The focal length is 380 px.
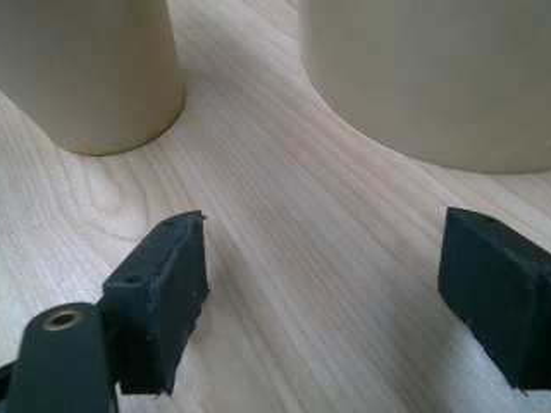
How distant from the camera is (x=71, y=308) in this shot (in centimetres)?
6.4

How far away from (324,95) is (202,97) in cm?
4.7

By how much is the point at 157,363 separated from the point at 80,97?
3.27 inches

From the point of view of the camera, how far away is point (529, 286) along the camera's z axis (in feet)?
0.197

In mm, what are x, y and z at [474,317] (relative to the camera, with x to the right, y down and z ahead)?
(41, 23, 75)

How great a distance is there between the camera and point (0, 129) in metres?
0.140

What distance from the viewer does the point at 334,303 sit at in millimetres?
102

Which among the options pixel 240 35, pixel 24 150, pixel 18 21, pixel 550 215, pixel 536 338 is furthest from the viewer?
pixel 240 35

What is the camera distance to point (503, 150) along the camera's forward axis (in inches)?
4.39

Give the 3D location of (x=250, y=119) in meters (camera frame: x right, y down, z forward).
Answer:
(-0.009, -0.032, 0.138)

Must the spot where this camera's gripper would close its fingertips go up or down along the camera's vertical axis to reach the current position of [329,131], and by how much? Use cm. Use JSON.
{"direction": "up", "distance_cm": 3.3}

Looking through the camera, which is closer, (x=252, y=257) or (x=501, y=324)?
(x=501, y=324)

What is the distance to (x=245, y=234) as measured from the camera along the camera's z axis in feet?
0.375

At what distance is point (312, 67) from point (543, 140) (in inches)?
3.19

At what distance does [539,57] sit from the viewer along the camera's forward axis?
8.5 centimetres

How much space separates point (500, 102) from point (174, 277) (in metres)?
0.093

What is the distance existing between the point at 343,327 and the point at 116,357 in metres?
0.058

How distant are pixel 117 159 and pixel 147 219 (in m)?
0.028

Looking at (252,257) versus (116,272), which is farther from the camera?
(252,257)

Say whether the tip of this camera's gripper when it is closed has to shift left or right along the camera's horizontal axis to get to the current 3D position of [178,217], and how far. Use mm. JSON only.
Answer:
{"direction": "left", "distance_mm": 37}

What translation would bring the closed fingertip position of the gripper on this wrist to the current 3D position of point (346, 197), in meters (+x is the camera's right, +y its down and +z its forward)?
(0.010, -0.009, 0.008)

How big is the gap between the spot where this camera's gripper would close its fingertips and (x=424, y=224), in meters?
0.032

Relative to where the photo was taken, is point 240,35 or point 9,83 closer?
point 9,83

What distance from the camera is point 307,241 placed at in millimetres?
112

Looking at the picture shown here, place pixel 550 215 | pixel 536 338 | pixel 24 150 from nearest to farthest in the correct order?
pixel 536 338
pixel 550 215
pixel 24 150

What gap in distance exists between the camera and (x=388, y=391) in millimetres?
91

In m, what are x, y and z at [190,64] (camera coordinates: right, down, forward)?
(-0.035, -0.059, 0.155)
